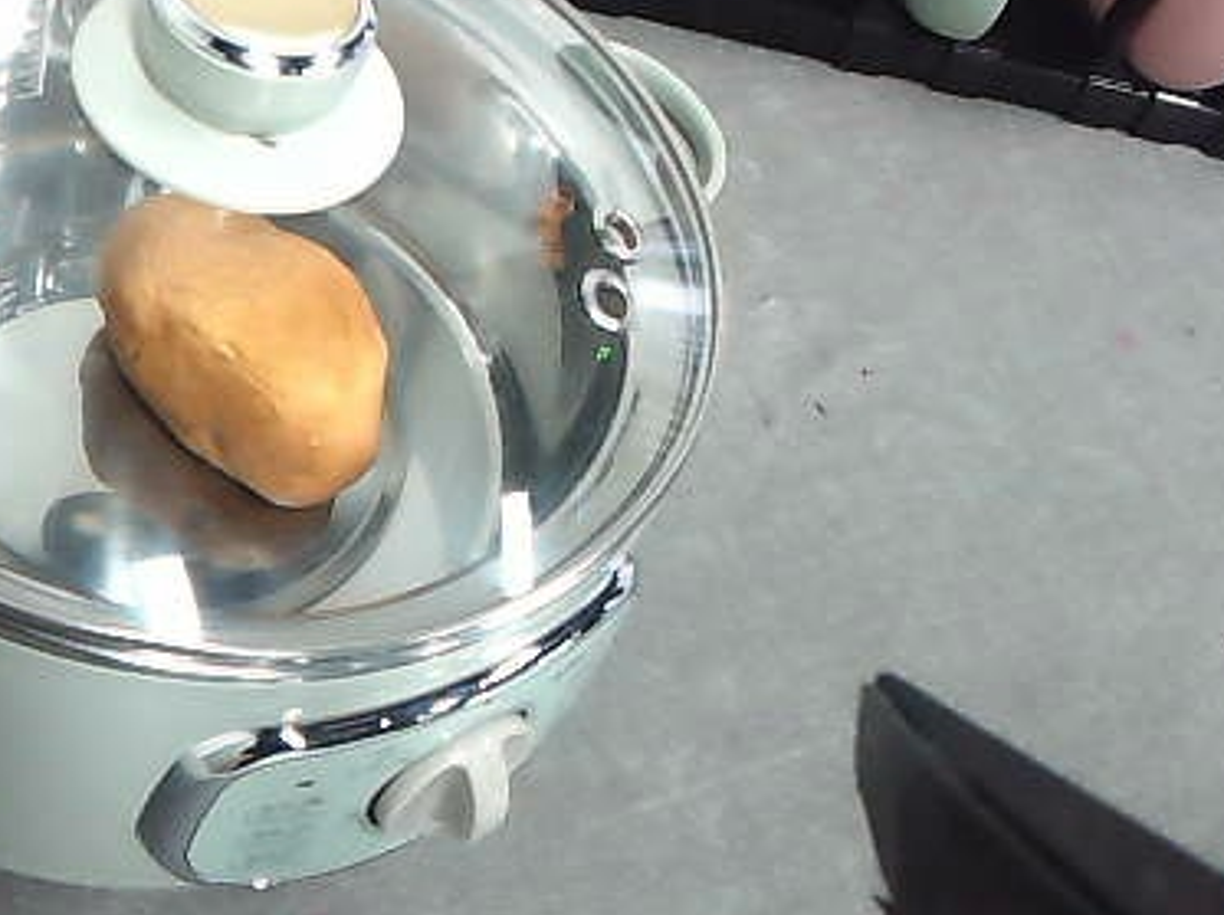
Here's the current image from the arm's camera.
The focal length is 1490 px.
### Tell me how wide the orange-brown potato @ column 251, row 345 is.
8.6cm

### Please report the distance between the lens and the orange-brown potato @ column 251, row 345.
36.3cm

